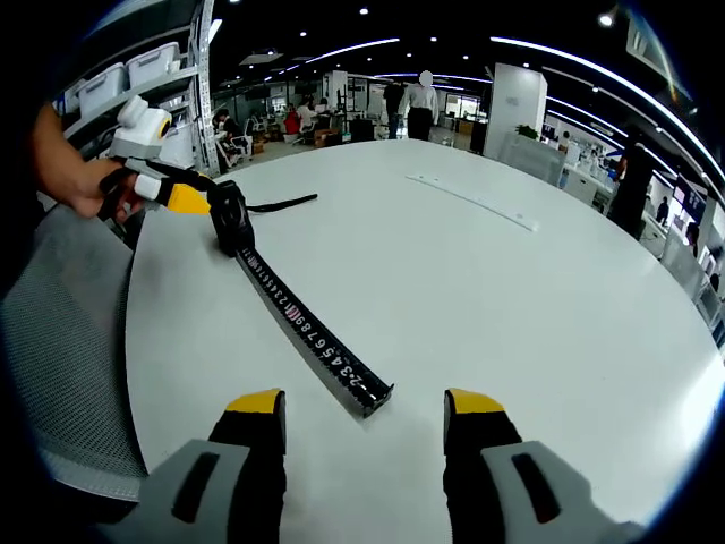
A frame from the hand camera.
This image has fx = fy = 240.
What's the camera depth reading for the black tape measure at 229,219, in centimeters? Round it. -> 24 cm
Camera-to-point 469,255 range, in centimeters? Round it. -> 28 cm
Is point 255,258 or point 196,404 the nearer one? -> point 196,404
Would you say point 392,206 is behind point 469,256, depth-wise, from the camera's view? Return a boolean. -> true
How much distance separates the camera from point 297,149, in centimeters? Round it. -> 391 cm
